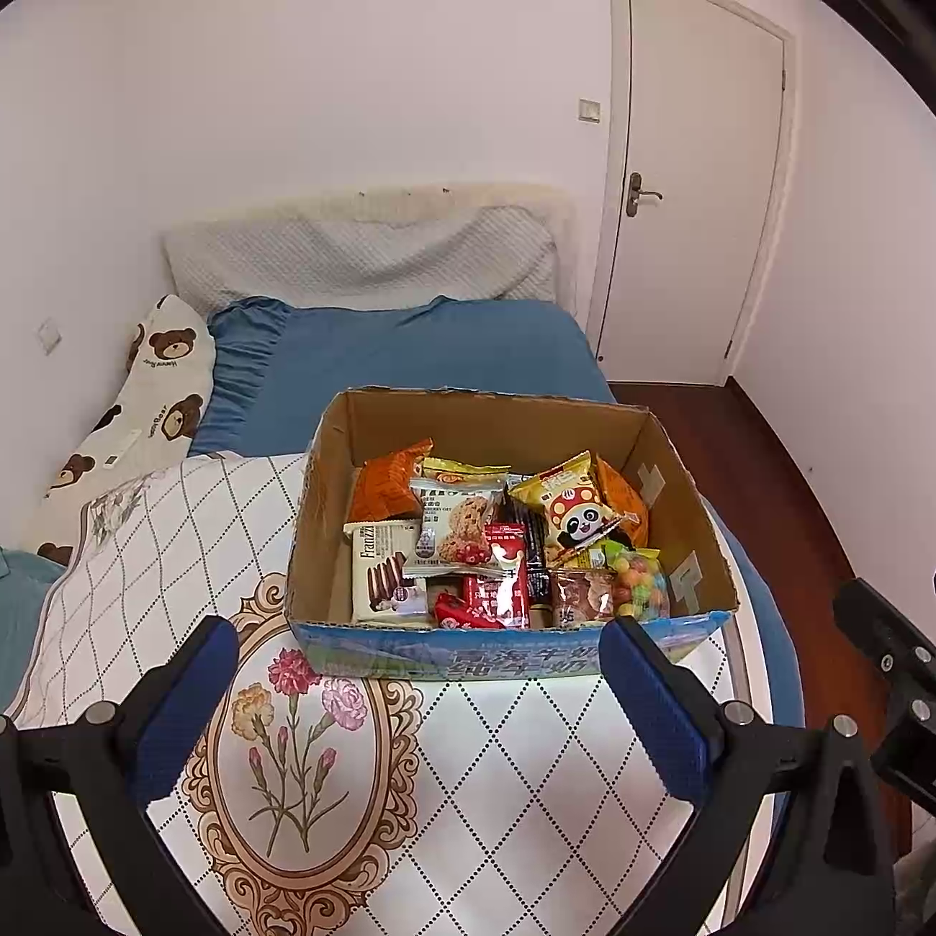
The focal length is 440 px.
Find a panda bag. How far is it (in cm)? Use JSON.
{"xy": [579, 518], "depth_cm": 35.8}
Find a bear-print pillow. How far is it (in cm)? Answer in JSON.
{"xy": [143, 433], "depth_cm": 101.8}
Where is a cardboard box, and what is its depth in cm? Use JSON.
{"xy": [531, 433], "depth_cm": 45.0}
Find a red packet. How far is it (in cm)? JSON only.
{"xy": [503, 599], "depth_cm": 35.9}
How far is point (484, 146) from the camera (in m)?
1.303
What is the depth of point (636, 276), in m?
1.727
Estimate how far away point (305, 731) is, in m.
0.315
